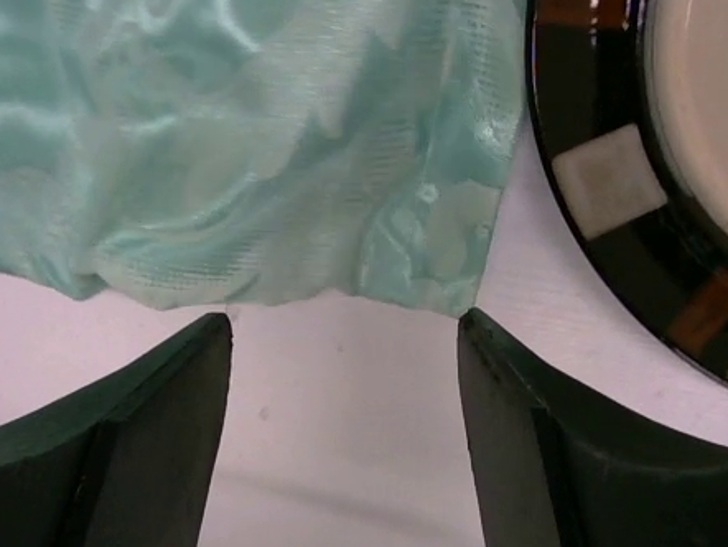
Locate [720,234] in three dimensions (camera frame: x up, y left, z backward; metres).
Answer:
(0.011, -0.104, -0.188)

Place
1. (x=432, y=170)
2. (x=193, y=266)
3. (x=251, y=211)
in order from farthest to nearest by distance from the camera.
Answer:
1. (x=193, y=266)
2. (x=251, y=211)
3. (x=432, y=170)

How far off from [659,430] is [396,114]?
0.485ft

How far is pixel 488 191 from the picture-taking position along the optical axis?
0.206 meters

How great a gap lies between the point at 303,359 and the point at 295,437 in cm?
3.7

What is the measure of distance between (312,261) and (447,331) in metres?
0.055

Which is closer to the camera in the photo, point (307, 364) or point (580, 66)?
point (580, 66)

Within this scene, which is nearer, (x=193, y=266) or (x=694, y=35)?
(x=694, y=35)

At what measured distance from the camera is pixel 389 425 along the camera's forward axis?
0.844 feet

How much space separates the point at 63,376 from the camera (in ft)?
1.005

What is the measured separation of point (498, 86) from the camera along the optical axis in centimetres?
19.5

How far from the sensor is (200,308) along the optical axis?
0.879ft

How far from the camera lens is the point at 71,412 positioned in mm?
89

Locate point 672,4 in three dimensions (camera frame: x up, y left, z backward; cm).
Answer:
(7.5, -8.6, -17.6)

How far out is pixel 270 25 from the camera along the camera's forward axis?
0.695ft

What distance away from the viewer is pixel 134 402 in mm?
92

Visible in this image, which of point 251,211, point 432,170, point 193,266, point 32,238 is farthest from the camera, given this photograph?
point 32,238

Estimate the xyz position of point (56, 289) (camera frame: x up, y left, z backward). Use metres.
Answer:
(-0.007, 0.136, -0.288)

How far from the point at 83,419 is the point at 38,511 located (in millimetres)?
23

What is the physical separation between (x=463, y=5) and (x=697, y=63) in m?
0.069

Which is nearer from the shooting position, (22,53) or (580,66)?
(580,66)

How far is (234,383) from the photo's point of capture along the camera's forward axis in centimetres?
27.6

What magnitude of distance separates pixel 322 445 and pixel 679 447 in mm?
212
